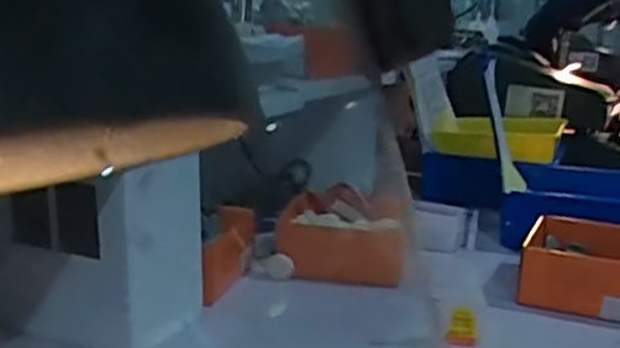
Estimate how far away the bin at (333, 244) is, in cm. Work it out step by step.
Endpoints: (275, 235), (405, 235)
Actual size ≈ 12.5 cm
Apparent size = 405 - 275 = 130 px
Focal length ≈ 740 px
Distance = focal length * actual size / apparent size = 740 * 12.5 / 130 = 71.2 cm
